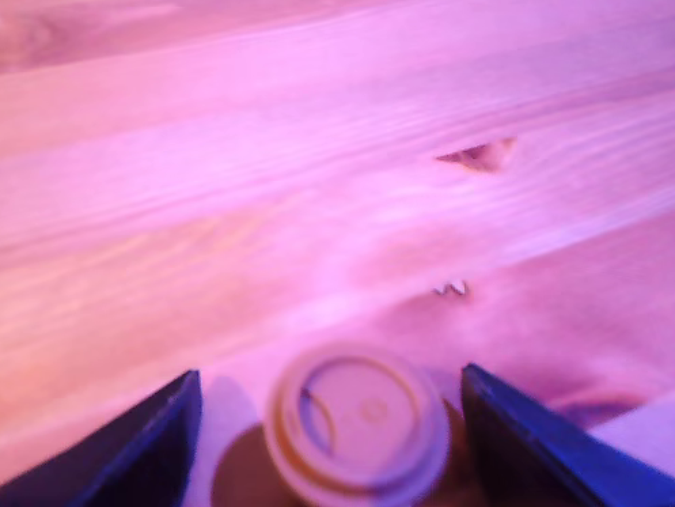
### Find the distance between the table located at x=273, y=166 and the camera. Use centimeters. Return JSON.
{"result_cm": 18.6}

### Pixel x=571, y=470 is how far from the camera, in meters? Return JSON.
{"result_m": 0.085}

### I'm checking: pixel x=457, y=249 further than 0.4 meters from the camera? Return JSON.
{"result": false}

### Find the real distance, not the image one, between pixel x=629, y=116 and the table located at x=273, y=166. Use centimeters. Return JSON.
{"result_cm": 12.3}

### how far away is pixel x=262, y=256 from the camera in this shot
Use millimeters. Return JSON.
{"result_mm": 162}

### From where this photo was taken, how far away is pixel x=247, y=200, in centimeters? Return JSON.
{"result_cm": 17.6}

